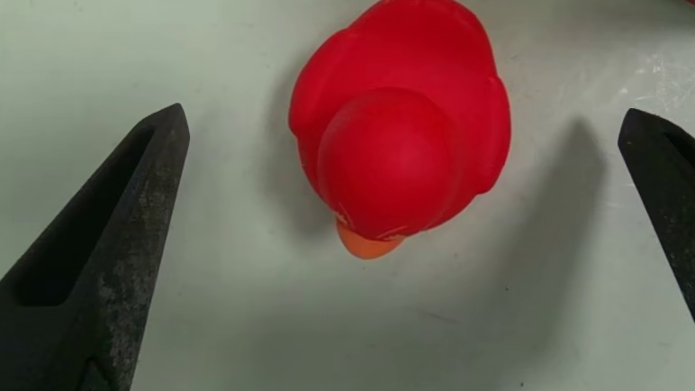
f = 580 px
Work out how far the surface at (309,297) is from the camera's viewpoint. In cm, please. 14.2 centimeters
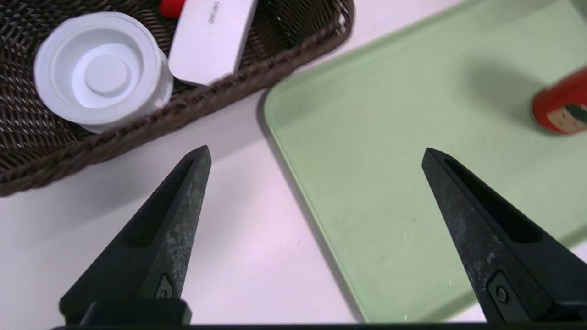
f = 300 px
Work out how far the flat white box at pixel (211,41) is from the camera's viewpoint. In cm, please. 26.7 centimeters
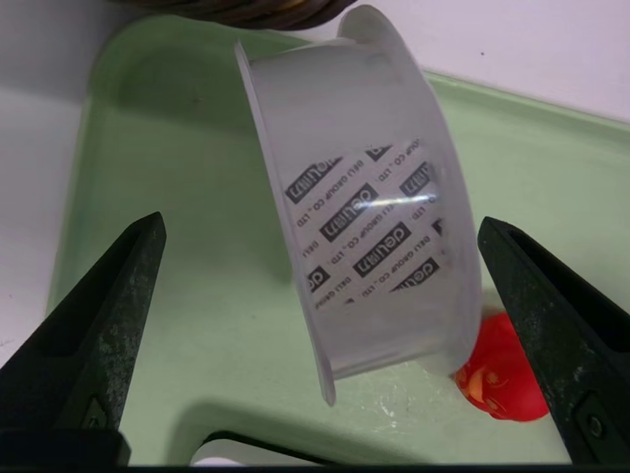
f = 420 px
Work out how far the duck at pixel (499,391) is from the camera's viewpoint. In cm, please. 16.1 centimeters
